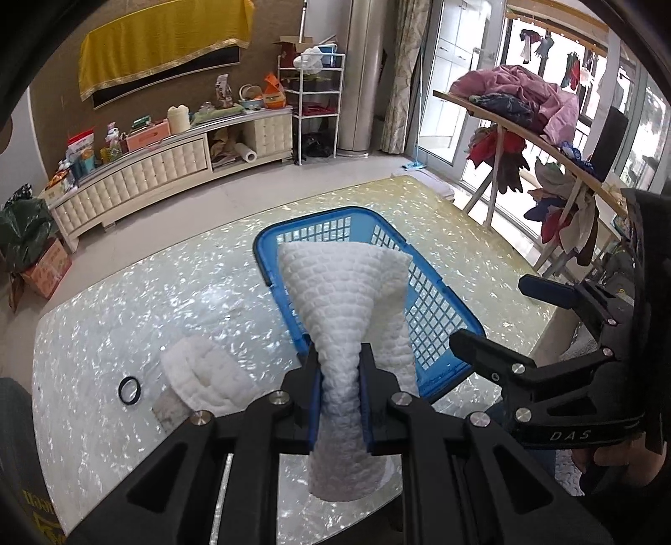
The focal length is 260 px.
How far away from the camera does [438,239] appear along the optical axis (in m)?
0.526

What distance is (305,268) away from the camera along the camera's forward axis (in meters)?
0.103

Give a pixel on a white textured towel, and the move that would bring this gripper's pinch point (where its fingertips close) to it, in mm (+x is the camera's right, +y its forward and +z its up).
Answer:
(348, 302), offset (4, -31, 27)

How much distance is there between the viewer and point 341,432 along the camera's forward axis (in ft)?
0.287

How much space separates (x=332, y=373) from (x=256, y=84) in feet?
6.313

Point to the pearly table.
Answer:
[105,319]

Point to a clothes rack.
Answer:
[537, 138]

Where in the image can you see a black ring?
(129,390)

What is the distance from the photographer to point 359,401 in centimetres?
9.1

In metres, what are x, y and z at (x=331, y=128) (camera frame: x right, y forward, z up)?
(-0.056, 1.674, 1.142)

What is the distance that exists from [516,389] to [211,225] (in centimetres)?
133.2

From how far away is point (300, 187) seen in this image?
1.440 m

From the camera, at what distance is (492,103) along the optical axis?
0.456m

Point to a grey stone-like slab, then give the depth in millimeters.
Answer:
(168,413), 247 millimeters

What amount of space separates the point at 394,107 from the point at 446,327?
6.408 ft

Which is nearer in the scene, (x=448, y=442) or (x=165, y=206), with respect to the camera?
(x=448, y=442)

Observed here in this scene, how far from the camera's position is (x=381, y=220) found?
13.11 inches

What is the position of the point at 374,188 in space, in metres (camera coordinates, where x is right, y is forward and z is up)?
(0.095, 0.646, 0.246)

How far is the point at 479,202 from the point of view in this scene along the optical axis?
163.1cm

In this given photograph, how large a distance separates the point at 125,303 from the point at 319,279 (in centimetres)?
46.5

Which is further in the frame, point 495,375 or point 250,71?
point 250,71

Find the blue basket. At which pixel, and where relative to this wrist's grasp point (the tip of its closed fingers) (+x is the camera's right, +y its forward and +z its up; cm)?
(436, 310), offset (11.3, 15.0, 0.1)

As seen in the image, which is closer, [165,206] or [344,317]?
[344,317]
